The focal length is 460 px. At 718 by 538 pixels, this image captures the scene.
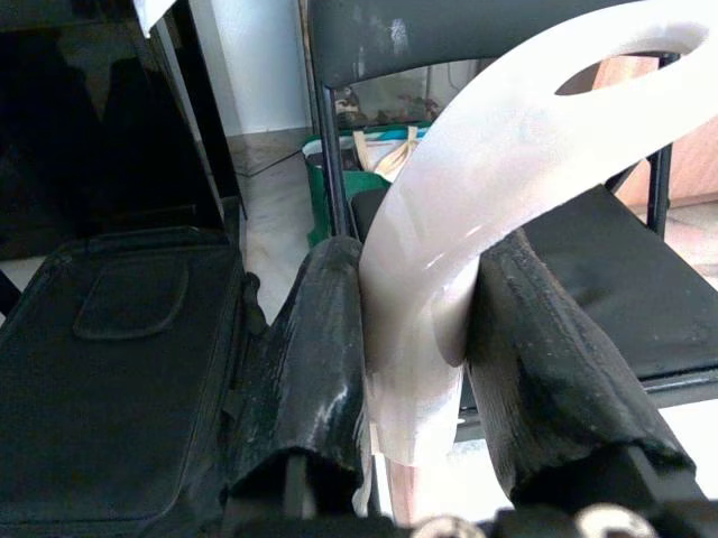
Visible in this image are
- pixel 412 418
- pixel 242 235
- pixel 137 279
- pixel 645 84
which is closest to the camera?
pixel 645 84

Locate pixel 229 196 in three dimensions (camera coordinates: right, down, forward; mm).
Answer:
(-313, -156, 1094)

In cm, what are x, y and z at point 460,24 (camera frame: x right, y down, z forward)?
(10.8, -25.8, 49.6)

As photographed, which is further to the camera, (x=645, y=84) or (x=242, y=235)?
(x=242, y=235)

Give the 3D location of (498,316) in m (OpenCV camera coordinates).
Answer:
(0.020, 0.008, 0.065)

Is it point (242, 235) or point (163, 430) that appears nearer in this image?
point (163, 430)

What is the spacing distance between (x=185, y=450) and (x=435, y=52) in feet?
1.837

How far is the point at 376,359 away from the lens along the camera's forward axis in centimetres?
8.0

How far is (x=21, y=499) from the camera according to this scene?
1.750 feet

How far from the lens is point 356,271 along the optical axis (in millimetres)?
74

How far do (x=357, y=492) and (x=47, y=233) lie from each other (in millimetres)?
1032

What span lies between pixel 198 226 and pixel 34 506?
54.0 centimetres

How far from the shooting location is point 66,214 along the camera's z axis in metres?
0.877

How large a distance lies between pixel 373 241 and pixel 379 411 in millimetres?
41

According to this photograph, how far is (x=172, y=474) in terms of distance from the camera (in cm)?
55.0

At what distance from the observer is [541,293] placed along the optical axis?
64mm

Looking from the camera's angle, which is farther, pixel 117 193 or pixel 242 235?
pixel 242 235

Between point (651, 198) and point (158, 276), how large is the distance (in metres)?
0.783

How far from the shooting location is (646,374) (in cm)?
44.6

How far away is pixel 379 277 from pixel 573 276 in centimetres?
52.3

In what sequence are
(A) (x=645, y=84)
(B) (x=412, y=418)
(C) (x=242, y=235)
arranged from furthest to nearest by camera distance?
(C) (x=242, y=235) → (B) (x=412, y=418) → (A) (x=645, y=84)

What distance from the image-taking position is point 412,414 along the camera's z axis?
0.313 feet

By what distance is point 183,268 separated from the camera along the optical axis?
818mm
